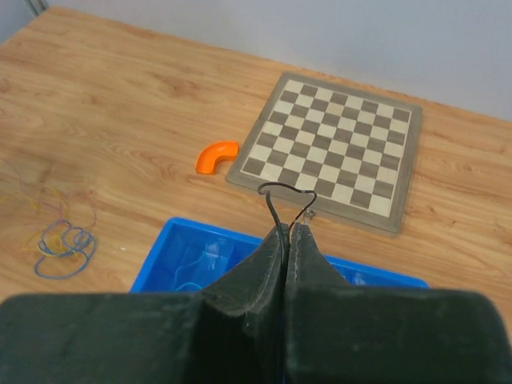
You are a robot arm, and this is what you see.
> how wide would u say the checkerboard is
Roughly is fine.
29 cm
> Estimate the distance between the camera and the checkerboard. Roughly is fine.
61 cm
> The blue bin — depth? Roughly is fine.
51 cm
